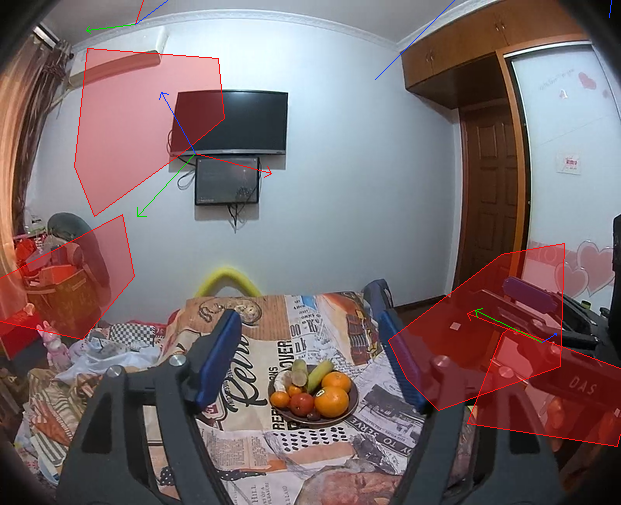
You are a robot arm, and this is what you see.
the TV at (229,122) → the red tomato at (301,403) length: 1.46 m
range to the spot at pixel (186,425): 0.05 m
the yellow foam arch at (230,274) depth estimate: 1.46 m
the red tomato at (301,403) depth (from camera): 0.38 m
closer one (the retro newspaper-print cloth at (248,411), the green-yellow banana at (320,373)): the retro newspaper-print cloth
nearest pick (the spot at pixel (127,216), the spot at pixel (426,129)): the spot at pixel (127,216)
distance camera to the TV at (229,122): 1.25 m
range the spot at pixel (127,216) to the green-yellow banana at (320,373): 1.49 m
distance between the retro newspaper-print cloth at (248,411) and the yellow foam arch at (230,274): 1.16 m
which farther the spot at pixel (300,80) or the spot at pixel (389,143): the spot at pixel (389,143)
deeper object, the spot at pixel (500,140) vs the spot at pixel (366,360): the spot at pixel (500,140)
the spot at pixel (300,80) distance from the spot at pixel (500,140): 1.74 m
